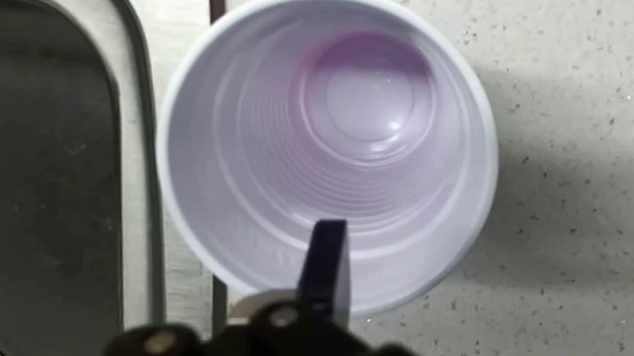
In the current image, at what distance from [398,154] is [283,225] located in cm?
8.5

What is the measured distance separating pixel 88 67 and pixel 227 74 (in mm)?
266

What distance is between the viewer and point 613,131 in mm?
288

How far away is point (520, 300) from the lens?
31.5 centimetres

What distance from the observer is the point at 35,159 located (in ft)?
1.569

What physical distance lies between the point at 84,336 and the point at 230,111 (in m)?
0.339

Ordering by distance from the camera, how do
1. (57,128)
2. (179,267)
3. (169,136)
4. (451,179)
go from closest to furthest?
1. (169,136)
2. (451,179)
3. (179,267)
4. (57,128)

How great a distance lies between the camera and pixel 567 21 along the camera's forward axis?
0.280 metres

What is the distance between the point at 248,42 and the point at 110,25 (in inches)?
5.03

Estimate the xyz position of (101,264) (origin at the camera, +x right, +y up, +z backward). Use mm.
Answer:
(-143, -58, -494)

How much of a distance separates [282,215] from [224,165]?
2.8cm

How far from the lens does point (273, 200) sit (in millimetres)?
244

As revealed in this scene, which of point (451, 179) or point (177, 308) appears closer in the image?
point (451, 179)

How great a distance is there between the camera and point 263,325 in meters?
0.113

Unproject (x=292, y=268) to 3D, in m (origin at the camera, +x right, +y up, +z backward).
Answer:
(-0.007, -0.028, -0.219)

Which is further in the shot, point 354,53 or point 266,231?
point 354,53

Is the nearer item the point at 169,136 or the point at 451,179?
the point at 169,136

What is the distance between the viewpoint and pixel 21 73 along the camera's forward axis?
1.520 ft

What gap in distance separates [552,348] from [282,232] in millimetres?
161

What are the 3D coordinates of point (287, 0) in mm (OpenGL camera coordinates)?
(-7, 45, -180)

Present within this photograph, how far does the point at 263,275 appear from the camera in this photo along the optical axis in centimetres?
21.0

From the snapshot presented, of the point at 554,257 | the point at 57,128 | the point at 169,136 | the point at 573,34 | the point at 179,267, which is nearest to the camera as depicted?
the point at 169,136

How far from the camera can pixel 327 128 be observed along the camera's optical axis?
30.8cm
